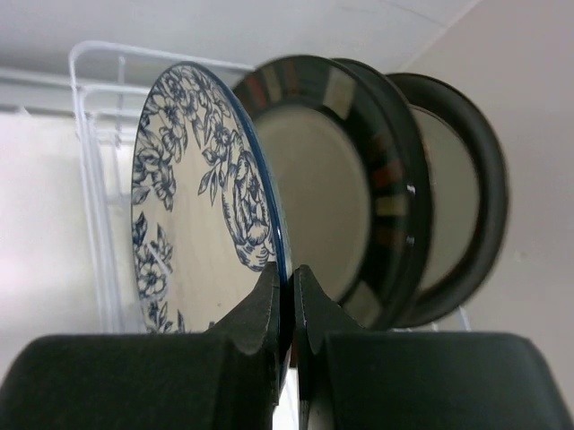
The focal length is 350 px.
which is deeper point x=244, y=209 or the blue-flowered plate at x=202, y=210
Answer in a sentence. In terms of distance to the camera, between point x=244, y=209 and the blue-flowered plate at x=202, y=210 the larger belongs to the blue-flowered plate at x=202, y=210.
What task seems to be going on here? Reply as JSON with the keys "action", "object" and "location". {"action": "placing or removing", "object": "plate", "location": "white wire rack"}
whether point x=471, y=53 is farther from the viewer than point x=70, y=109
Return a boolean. true
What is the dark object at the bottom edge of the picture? The gripper's fingers
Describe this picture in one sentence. A dark gripper is at the edge of a plate with a blue floral pattern, next to dark-rimmed plates in a white wire rack.
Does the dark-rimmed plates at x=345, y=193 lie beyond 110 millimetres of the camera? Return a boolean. true
